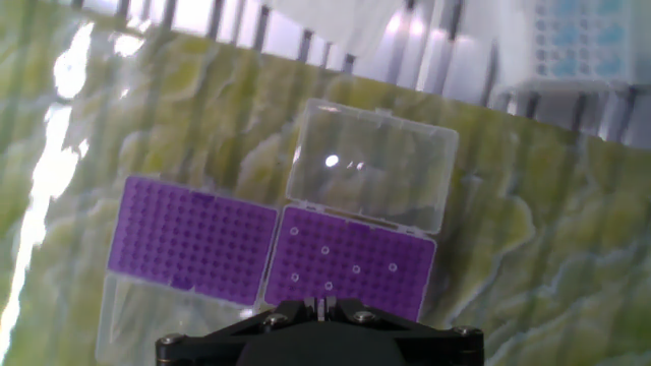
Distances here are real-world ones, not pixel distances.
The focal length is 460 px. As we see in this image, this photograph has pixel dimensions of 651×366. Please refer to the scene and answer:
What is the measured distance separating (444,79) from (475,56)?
3.3 centimetres

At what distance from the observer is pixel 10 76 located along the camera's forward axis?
1.311 feet

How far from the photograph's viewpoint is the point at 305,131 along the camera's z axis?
39.7 cm

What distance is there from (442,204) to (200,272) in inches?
8.25

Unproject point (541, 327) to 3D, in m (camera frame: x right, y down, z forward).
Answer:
(0.185, 0.129, 0.402)

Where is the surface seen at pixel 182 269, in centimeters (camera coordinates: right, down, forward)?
(-11.5, 7.1, 36.3)

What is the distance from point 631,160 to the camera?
0.393 metres

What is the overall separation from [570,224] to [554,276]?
0.047 meters

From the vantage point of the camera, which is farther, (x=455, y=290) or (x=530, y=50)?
(x=455, y=290)

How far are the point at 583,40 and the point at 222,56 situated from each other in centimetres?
28.1

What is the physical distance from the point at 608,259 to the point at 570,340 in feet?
0.254

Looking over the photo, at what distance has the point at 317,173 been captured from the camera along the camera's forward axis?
0.399 m

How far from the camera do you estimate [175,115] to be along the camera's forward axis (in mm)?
399

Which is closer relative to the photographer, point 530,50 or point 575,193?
point 530,50

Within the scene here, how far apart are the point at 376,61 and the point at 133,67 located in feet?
0.686

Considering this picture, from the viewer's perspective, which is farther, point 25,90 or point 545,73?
point 25,90

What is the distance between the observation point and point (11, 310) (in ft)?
1.360

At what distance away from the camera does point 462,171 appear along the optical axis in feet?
1.300

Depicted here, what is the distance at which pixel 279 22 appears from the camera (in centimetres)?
39.3

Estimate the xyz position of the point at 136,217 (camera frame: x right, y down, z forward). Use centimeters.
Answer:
(-15.1, 2.9, 36.2)

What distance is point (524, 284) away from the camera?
40.1 cm
